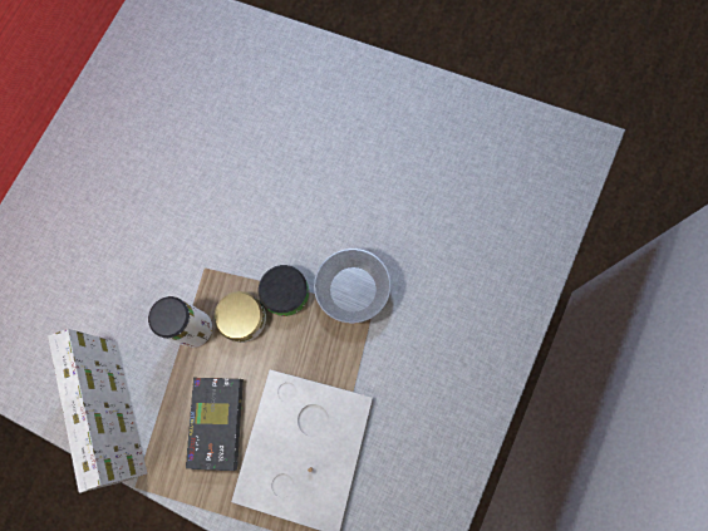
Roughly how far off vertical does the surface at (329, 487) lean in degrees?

90°

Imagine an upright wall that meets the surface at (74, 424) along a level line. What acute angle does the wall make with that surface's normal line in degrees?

0°

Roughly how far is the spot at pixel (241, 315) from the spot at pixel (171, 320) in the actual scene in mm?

125 mm

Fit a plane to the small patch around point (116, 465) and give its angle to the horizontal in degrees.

90°

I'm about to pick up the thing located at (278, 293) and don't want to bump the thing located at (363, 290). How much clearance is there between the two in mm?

13 mm

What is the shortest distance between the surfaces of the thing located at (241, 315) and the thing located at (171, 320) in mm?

12 mm

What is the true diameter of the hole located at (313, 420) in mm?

52 mm

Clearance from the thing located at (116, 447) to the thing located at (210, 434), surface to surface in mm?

74 mm

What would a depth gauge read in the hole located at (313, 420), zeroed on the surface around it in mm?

6 mm

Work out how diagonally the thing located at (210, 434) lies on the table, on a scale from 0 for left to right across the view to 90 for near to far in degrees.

89°

